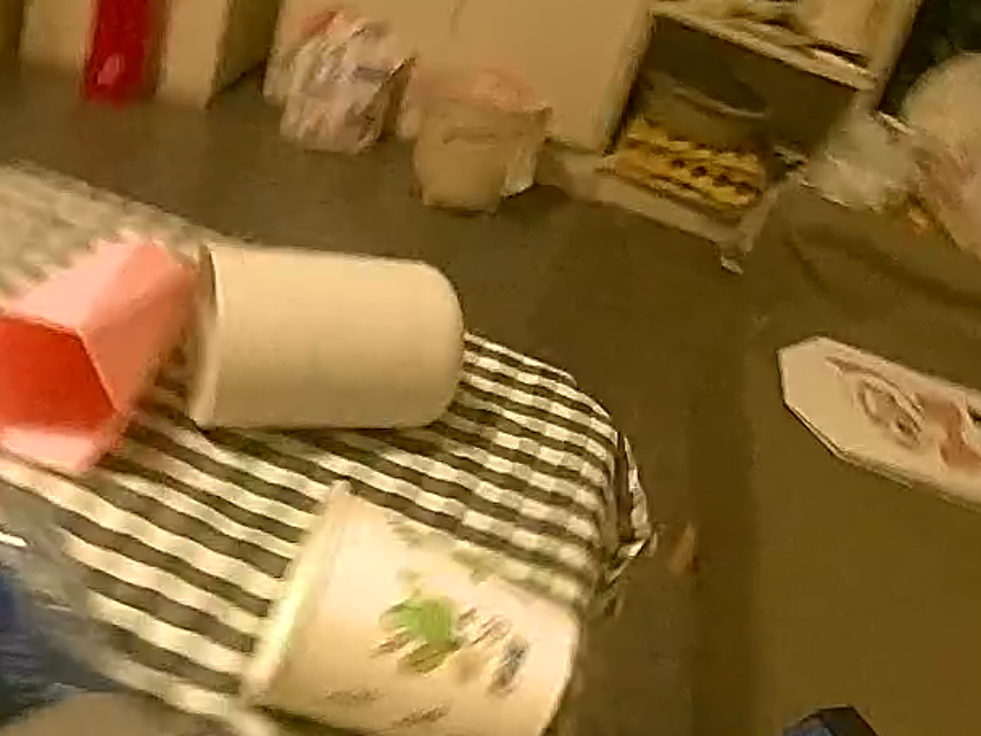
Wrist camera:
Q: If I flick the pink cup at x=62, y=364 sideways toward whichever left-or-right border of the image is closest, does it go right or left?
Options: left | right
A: left
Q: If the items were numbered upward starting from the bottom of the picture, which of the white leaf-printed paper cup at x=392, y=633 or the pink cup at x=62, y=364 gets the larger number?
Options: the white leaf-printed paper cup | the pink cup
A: the pink cup
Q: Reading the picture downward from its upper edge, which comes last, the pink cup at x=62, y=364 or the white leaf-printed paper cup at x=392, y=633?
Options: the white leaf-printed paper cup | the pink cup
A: the white leaf-printed paper cup
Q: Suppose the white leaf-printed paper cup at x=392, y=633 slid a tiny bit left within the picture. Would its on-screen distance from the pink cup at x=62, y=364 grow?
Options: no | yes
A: no
